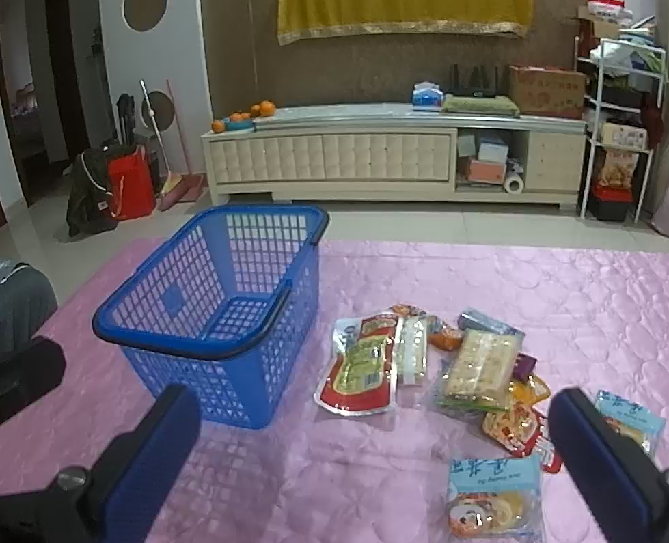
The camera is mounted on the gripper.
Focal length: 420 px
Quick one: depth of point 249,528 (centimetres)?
Depth: 29.0 centimetres.
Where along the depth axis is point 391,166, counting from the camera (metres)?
Close to 1.738 metres.
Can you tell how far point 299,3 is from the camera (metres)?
1.652 metres.
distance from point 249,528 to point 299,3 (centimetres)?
Approximately 199.0 centimetres.
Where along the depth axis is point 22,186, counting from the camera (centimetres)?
Somewhere near 252.9 centimetres.
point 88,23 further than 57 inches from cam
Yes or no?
yes
